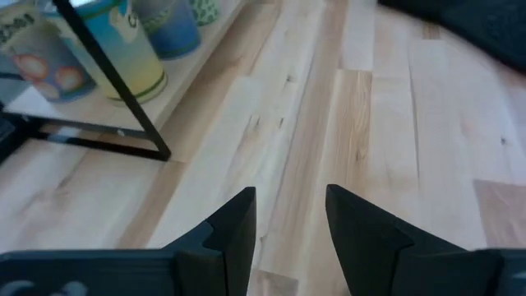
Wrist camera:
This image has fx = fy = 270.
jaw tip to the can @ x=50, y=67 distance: 29 centimeters
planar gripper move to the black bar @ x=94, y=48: Left by 13 centimeters, up by 6 centimeters
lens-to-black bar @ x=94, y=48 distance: 18 centimeters
